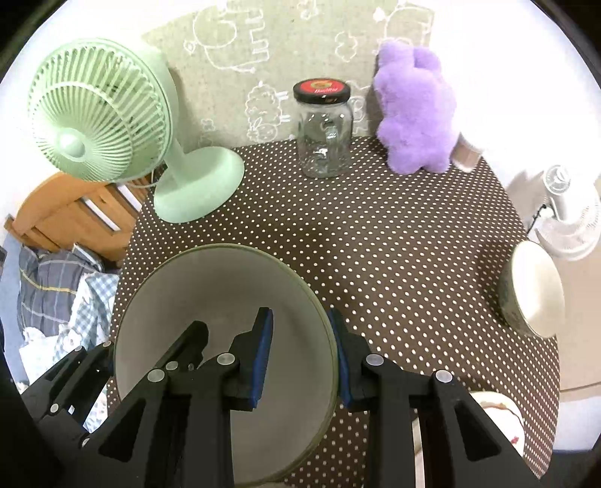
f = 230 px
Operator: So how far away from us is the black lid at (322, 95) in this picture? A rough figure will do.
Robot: 0.21 m
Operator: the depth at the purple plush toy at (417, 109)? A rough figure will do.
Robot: 0.24 m
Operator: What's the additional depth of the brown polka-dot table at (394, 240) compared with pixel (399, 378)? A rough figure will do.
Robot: 0.21 m
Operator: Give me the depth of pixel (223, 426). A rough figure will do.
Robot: 0.05 m
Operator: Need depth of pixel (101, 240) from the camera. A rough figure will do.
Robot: 0.58 m
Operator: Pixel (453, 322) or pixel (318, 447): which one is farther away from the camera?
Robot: Pixel (453, 322)
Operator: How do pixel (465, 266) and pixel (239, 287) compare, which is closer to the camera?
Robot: Pixel (239, 287)
